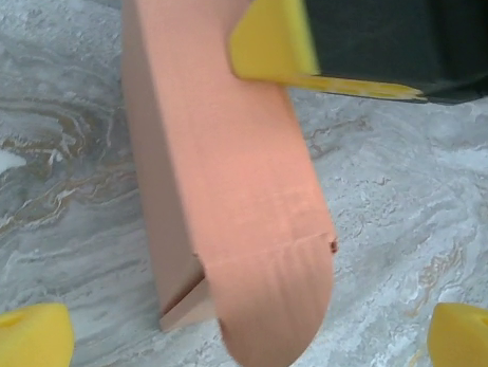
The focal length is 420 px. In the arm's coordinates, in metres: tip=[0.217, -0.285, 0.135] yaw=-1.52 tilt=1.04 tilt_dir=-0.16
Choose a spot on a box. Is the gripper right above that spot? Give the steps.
Box: at (207, 149)
Spot straight below the gripper: (226, 341)
Error right in the picture ≈ -0.008 m
Error up in the picture ≈ 0.054 m
Picture right, in the arm's axes = (cos(yaw), sin(yaw)) = (cos(-1.52), sin(-1.52)) = (0.051, -0.999)
Picture up, in the arm's axes = (-sin(yaw), cos(yaw)) = (0.999, 0.051)
Move = error right · picture right + error up · picture up = -0.008 · (0.051, -0.999) + 0.054 · (0.999, 0.051) = (0.054, 0.011) m
Goal = tip + move = (0.217, -0.285) + (0.054, 0.011) = (0.271, -0.274) m
Length of the move = √(0.054² + 0.011²) = 0.055 m
Lined up (within 0.02 m)? 0.055 ≥ 0.02, so no
